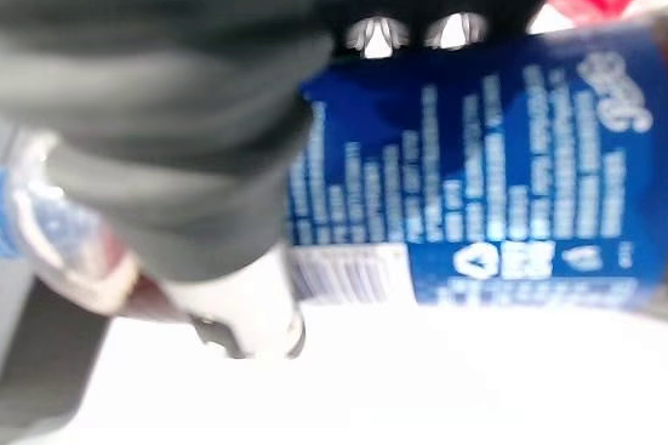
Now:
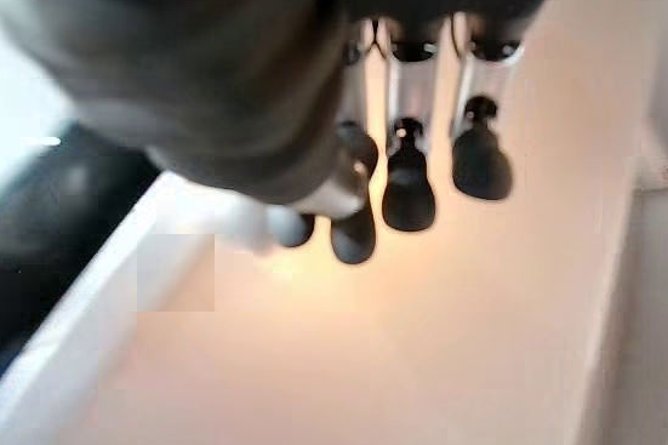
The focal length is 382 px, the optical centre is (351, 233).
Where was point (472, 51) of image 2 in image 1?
moved
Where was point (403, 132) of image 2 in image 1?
moved
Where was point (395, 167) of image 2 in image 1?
moved
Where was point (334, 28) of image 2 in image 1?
on the gripper
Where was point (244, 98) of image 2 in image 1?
on the gripper
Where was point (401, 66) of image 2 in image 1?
moved
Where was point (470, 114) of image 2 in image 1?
moved
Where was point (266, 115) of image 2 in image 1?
on the gripper
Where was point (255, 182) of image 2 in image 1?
on the gripper
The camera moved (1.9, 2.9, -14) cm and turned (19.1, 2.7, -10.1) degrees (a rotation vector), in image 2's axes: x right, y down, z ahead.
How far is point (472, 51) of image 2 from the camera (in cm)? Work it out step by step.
Same point in image 1: it moved, so can't triangulate
Estimated depth: about 12.2 cm
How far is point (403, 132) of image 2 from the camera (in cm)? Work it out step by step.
Same point in image 1: it moved, so can't triangulate
Estimated depth: about 12.6 cm
